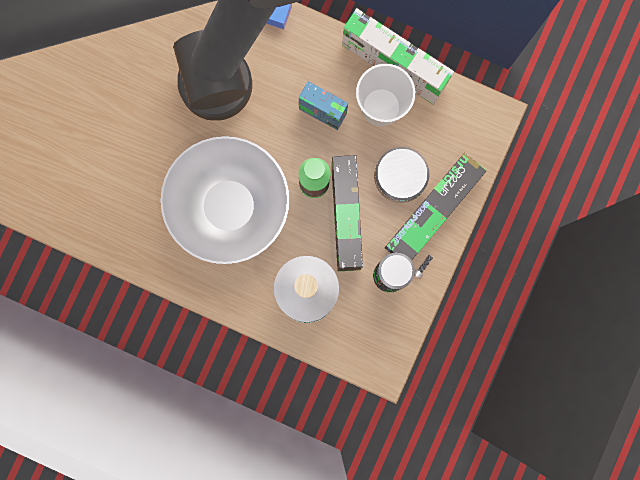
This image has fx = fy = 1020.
Measured from the camera, the surface at (510, 416) sits behind the box at pixel (347, 213) by 1.9 ft.
Between the surface at (467, 166) and the surface at (576, 193), the greater distance from the camera belongs to the surface at (576, 193).
The can at pixel (401, 174) sits 5.2 ft from the camera.
